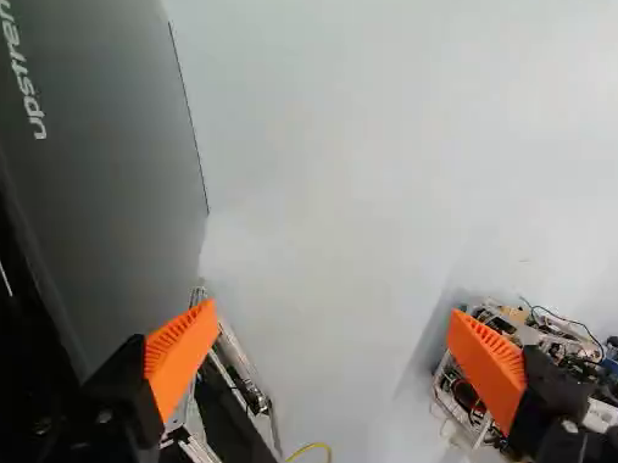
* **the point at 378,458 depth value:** 57.4 in
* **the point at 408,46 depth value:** 36.3 in
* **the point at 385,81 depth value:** 36.8 in
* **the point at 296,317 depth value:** 42.3 in
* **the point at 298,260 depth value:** 39.9 in
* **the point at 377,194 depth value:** 40.7 in
